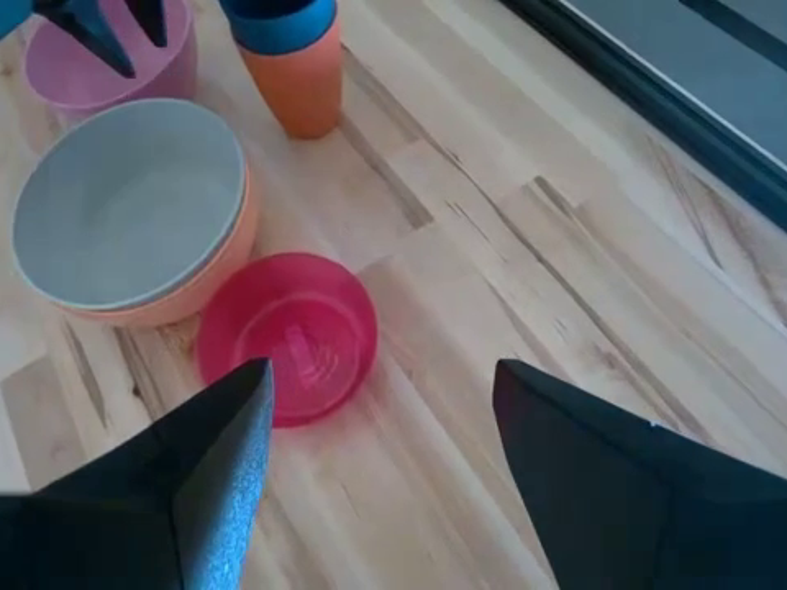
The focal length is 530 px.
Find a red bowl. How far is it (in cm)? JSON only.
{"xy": [289, 313], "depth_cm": 39.0}
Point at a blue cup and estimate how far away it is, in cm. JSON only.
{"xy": [277, 25], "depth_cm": 34.1}
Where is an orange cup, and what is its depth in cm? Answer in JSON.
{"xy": [295, 76], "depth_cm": 38.0}
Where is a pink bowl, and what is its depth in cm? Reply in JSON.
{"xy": [72, 81], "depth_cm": 48.3}
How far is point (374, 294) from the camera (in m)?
0.392
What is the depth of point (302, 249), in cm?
41.4
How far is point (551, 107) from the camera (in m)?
0.432
